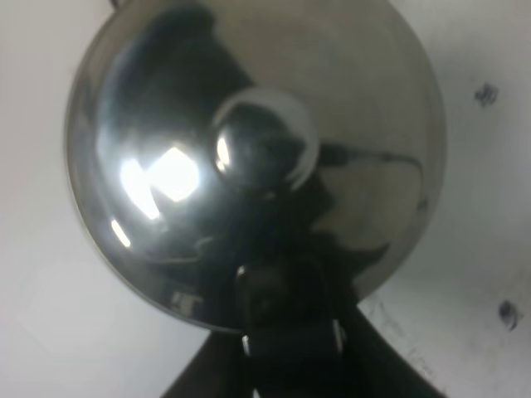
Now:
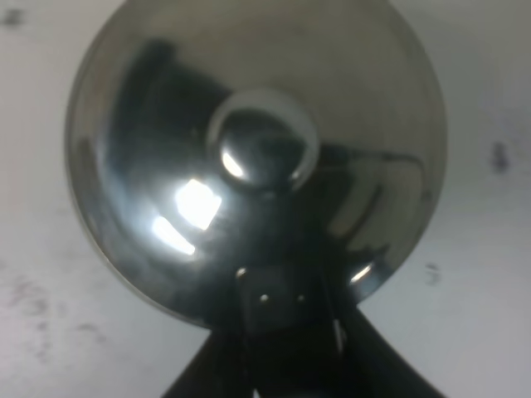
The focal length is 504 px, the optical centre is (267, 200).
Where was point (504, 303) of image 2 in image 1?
out of view
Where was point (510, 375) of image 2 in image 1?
out of view
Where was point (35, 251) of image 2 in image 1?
[440, 331]
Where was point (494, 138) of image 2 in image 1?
out of view
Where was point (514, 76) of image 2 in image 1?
out of view
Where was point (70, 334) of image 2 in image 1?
out of view
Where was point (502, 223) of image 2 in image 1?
out of view
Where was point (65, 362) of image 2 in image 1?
out of view
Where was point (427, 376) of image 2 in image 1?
out of view
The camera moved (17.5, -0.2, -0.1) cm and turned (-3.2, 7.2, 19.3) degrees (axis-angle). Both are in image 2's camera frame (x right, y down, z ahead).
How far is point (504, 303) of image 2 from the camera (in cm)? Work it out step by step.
Match in image 1: out of view, so can't triangulate
Depth by eye ≈ 26.0 cm
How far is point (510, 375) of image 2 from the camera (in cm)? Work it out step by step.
Match in image 1: out of view, so can't triangulate
Depth by eye ≈ 26.2 cm
